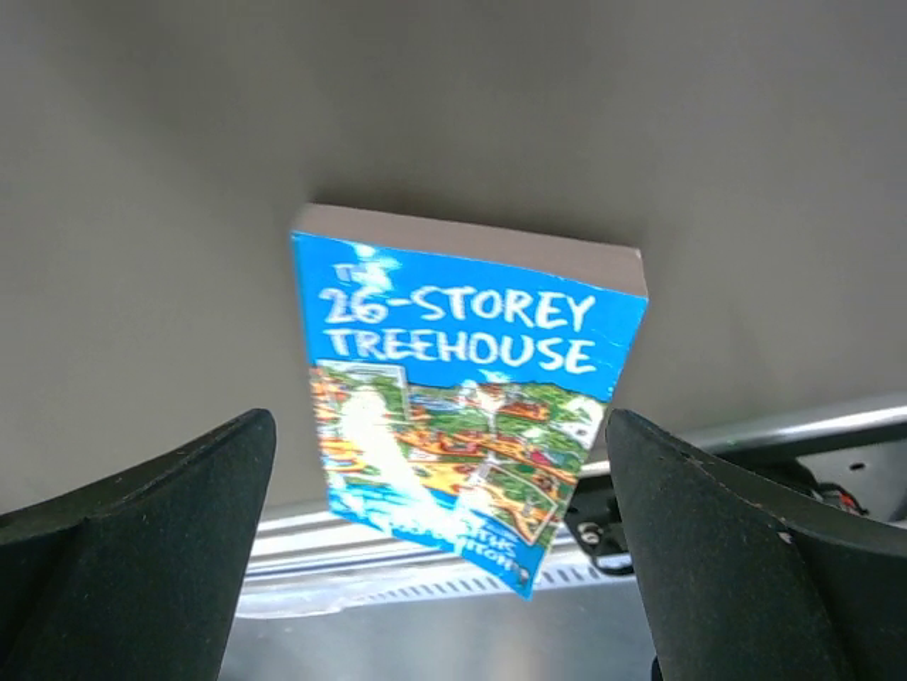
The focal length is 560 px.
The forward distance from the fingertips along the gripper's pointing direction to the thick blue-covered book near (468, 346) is 6.3 cm.
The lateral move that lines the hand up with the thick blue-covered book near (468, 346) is 1.0 cm to the right.
